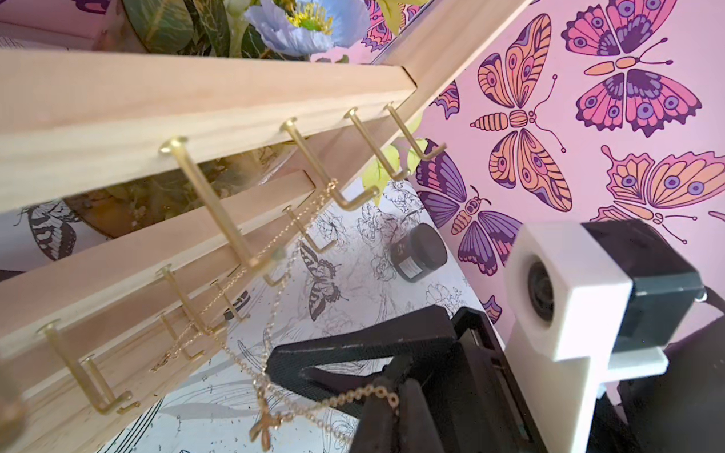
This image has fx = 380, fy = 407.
Does the gap between the lens and the top crossbar at (105, 103) exceed 0.049 m? (Y/N)
Y.
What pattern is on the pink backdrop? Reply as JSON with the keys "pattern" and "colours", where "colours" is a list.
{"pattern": "butterflies", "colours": ["orange", "pink", "purple"]}
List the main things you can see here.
Wooden rack, gold hooks, gold chain, black gripper, white camera-like device, dark jar, blue flower, butterfly backdrop
Estimate depth: the point at (679, 226).
0.571 m.
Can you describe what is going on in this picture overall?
A black robotic gripper is close to a gold chain that hangs near a wooden rack fitted with gold-coloured hooks. Below is a white surface printed with line drawings, with a small dark jar standing on it. Behind everything is a pink backdrop covered in colourful butterflies, and a blue flower shows at the top.
dist the top crossbar at (105, 103) to the point at (681, 109)?
0.734 m.
